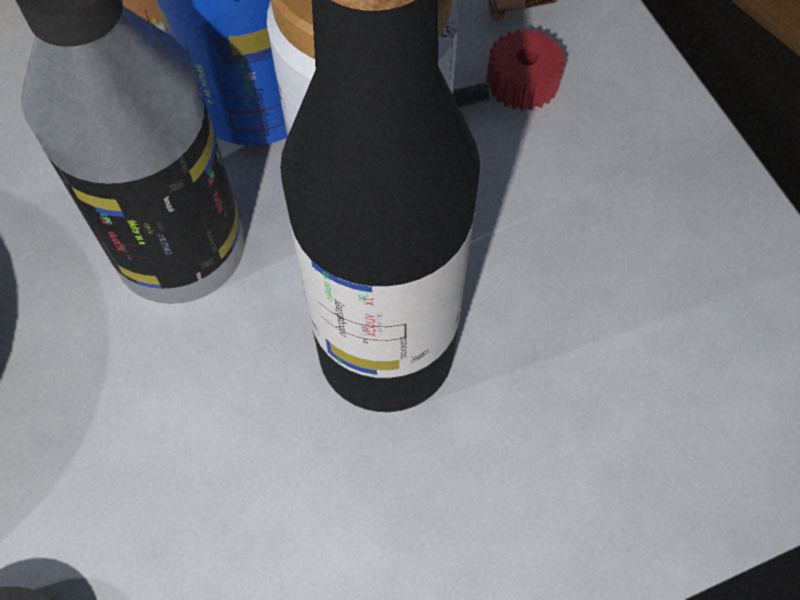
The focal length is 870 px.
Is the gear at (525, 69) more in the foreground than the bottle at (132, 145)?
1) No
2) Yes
1
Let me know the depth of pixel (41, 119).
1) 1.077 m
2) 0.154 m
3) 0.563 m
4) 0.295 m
4
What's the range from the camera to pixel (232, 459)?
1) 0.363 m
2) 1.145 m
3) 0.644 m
1
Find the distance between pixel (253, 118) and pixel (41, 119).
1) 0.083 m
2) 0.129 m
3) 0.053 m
2
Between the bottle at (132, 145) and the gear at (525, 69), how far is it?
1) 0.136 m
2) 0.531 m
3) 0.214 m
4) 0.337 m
3
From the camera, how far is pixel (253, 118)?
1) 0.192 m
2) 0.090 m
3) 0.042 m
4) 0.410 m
4
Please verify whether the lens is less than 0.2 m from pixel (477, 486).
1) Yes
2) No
2
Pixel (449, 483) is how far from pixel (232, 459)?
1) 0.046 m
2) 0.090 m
2
